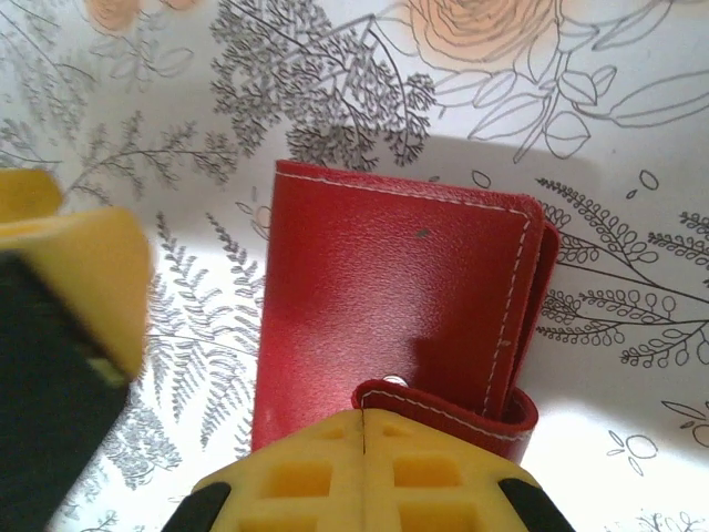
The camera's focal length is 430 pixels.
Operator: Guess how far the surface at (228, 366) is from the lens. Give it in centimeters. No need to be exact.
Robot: ~17 cm
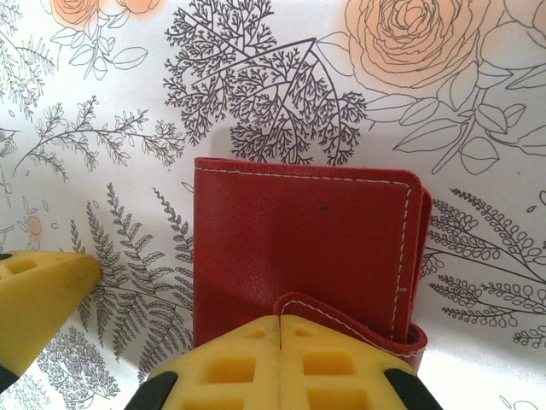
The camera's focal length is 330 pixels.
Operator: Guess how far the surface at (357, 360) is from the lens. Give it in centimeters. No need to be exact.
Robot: ~7 cm
